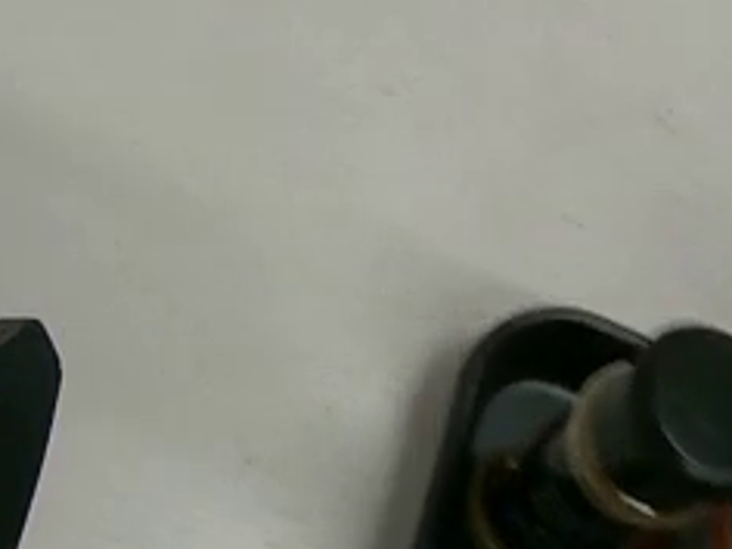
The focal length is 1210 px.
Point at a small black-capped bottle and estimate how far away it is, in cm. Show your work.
Location: (659, 435)
Opposite edges: (583, 392), (657, 528)
Span in the image = √((657 − 583)² + (528 − 392)²) = 155 px
Real span ≈ 3.6 cm
Distance = focal length × real span / span in the image = 1210 × 3.6 / 155 = 28.1 cm
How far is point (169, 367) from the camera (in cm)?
33.6
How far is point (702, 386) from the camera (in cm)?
27.2
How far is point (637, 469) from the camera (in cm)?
27.1
